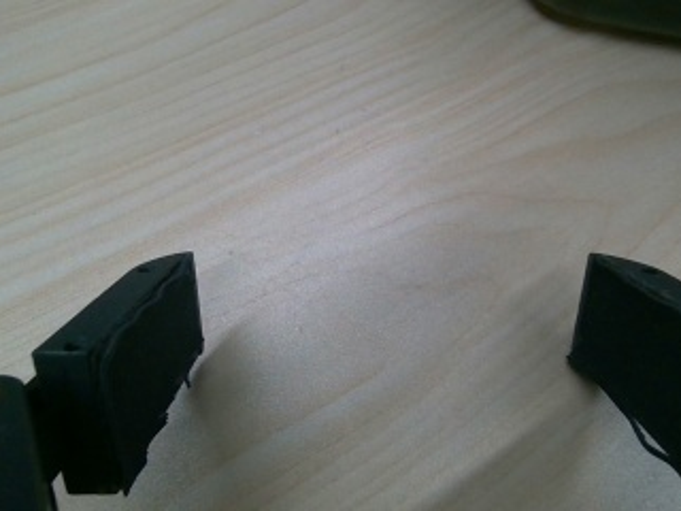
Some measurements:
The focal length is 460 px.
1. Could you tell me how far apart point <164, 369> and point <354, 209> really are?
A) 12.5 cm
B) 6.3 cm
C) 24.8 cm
B)
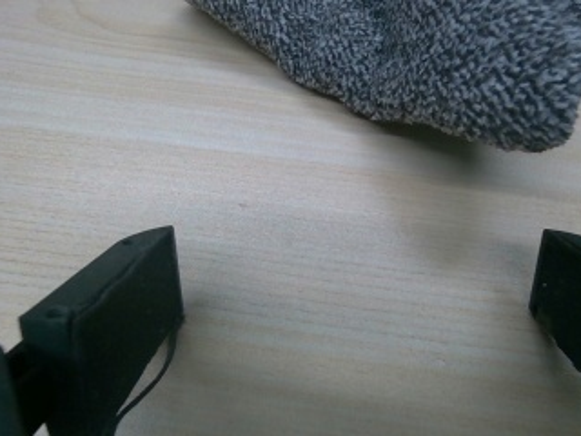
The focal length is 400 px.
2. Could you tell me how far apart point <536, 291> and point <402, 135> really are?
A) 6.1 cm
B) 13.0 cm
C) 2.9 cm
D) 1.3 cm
A)
